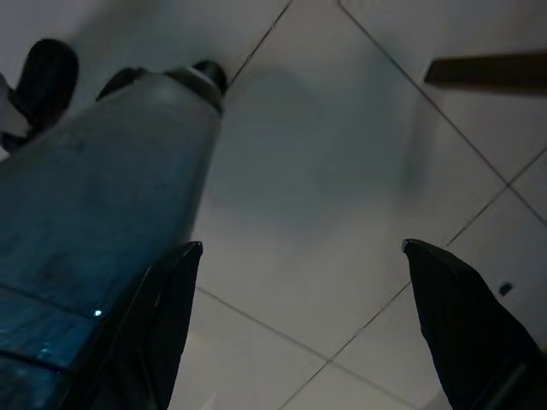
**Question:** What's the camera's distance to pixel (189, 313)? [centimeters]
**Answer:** 9.6 cm

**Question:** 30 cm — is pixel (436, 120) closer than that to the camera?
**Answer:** no

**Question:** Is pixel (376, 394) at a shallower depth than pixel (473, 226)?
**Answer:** no

